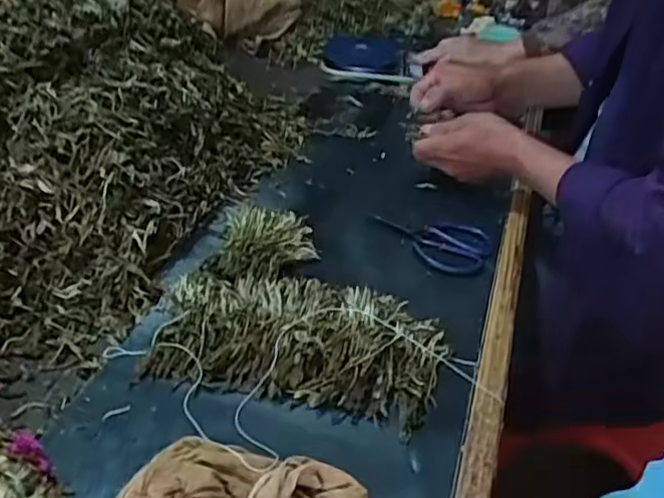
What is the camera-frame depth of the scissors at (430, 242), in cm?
72.5
